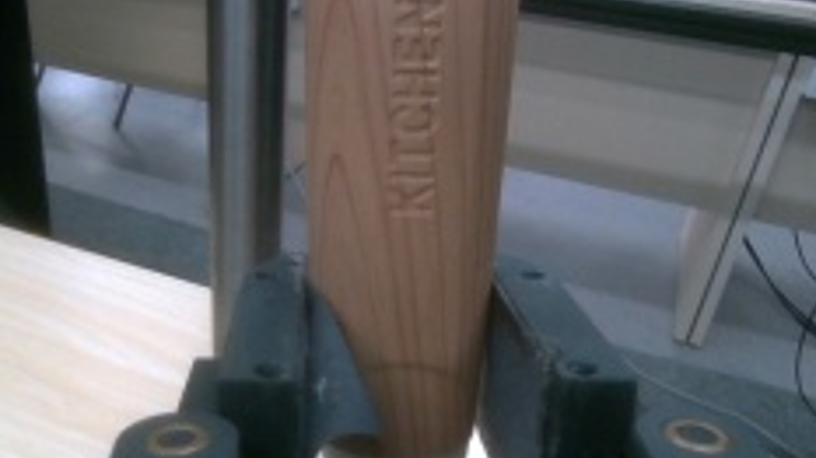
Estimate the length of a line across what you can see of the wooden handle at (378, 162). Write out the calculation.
Actual size ≈ 2.3 cm
Edge pixels: (309, 160), (501, 167)
Apparent size = √((501 - 309)² + (167 - 160)²) = 192 px
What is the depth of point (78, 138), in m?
2.437
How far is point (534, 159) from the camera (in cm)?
158.8
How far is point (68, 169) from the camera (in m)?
2.246
